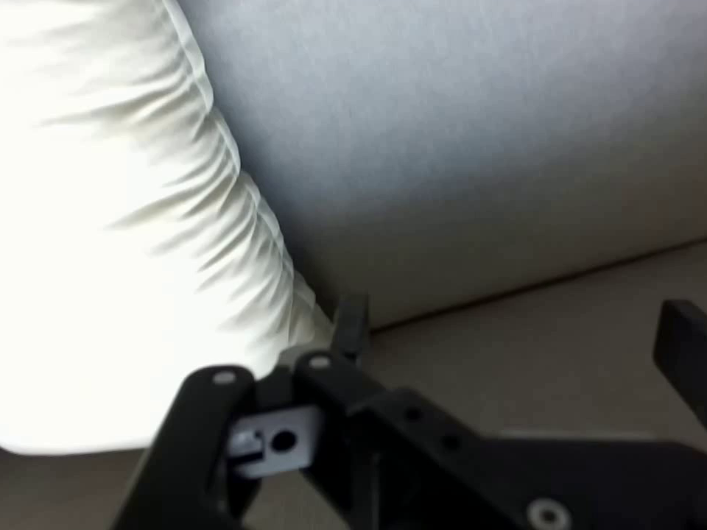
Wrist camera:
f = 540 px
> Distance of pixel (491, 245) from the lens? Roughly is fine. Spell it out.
Seventeen inches
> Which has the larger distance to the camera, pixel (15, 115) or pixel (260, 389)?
Pixel (15, 115)
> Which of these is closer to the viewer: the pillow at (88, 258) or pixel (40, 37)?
Pixel (40, 37)
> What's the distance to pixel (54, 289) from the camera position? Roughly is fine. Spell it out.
Twelve inches
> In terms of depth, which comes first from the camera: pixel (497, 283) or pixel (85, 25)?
Pixel (85, 25)
